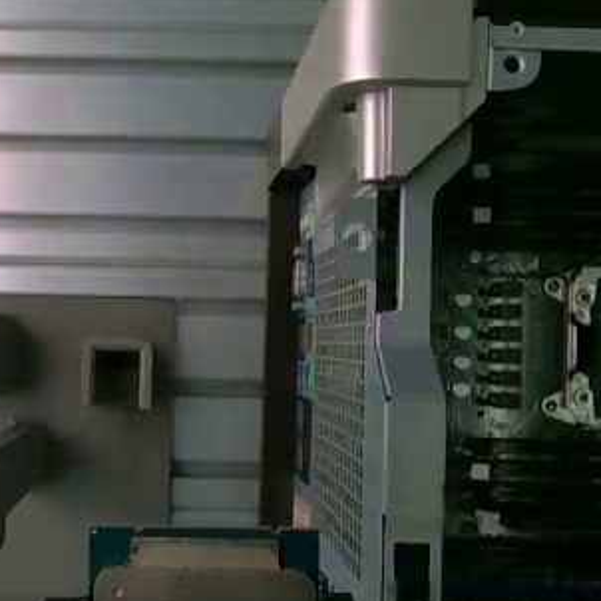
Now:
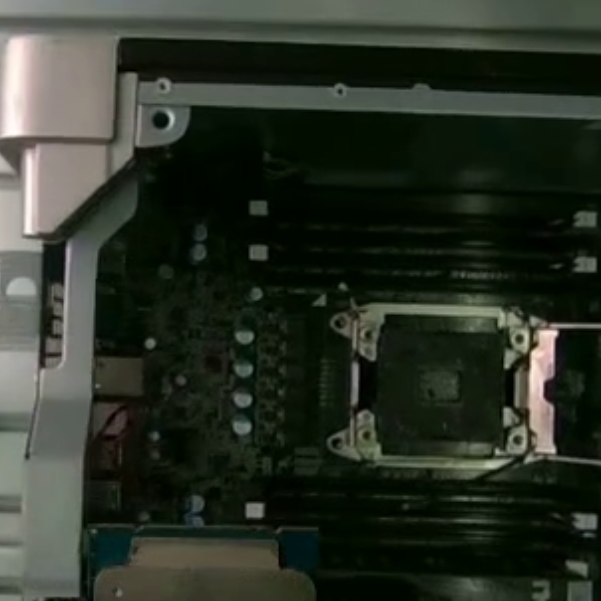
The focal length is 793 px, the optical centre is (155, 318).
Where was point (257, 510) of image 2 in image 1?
[482, 471]
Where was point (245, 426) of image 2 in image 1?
[464, 389]
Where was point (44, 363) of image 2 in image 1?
[379, 309]
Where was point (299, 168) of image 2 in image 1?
[526, 130]
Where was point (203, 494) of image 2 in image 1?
hidden
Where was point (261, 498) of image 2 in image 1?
[483, 460]
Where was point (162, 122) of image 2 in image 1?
[513, 66]
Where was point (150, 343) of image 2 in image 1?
hidden
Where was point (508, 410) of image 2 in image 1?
out of view
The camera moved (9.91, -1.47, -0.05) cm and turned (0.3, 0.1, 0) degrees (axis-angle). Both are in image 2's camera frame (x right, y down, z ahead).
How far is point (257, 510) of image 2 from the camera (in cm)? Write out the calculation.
In image 1: (482, 471)
Lens distortion: small
Corrected for the turn = (482, 471) rotated by (-0.3, -0.1, 0) degrees = (481, 475)
Disparity in x = 481 - 257 = 224 px
Pixels from centre = 481 - 155 = 326 px
Depth = (focal length × move right - pixels from centre × move ahead) / disparity = (793 × 9.91 - 326 × (-0.05)) / 224 = (7858.63 - (-16.3)) / 224 = 7874.93 / 224 = 35.2 cm
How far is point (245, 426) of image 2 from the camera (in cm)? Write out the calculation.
In image 1: (464, 389)
Lens distortion: small
Corrected for the turn = (464, 389) rotated by (-0.3, -0.1, 0) degrees = (463, 393)
Disparity in x = 463 - 245 = 218 px
Pixels from centre = 463 - 155 = 308 px
Depth = (focal length × move right - pixels from centre × move ahead) / disparity = (793 × 9.91 - 308 × (-0.05)) / 218 = (7858.63 - (-15.4)) / 218 = 7874.03 / 218 = 36.1 cm
